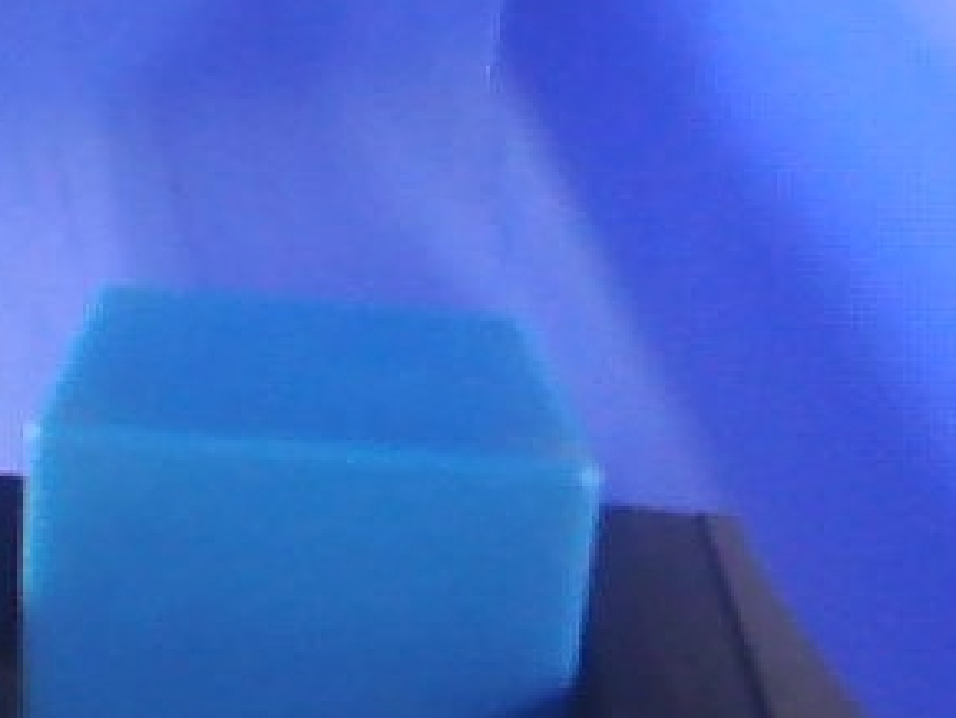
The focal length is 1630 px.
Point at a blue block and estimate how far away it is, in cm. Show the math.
Location: (305, 547)
Opposite edges: (29, 604), (576, 646)
Apparent span = sqrt((576 - 29)^2 + (646 - 604)^2) = 549 px
Physical span ≈ 3.1 cm
Distance from the camera = focal length * physical span / apparent span = 1630 * 3.1 / 549 = 9.2 cm
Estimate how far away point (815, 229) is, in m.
0.356
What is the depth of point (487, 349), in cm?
10.7
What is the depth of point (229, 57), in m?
0.514
